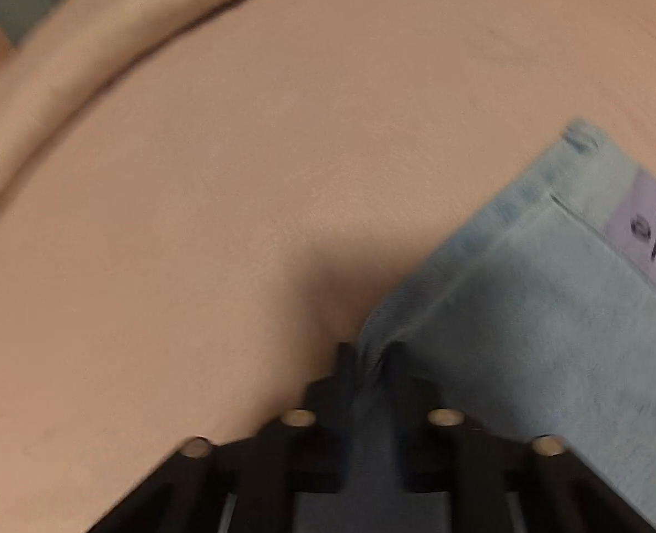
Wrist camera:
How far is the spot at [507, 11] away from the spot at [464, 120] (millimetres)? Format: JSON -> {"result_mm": 158}
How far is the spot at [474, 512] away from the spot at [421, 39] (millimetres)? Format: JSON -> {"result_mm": 263}
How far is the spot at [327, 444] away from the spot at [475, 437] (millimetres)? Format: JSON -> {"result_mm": 36}
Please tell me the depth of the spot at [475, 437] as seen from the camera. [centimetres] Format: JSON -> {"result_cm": 6.7}
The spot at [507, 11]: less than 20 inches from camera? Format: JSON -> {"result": true}
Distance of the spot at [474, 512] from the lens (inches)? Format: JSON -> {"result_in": 1.8}
